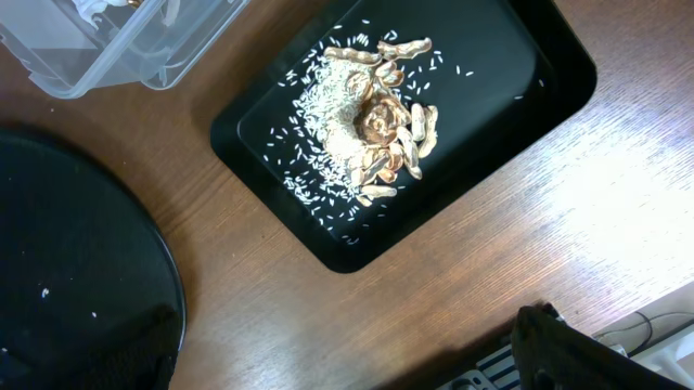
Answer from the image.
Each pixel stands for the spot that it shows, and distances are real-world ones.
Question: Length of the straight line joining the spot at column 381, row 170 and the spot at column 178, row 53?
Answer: About 21.2 cm apart.

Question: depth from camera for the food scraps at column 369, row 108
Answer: Looks like 29.0 cm.

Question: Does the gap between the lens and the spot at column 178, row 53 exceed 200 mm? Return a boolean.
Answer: true

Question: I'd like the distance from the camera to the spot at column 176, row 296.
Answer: 40.3 cm.

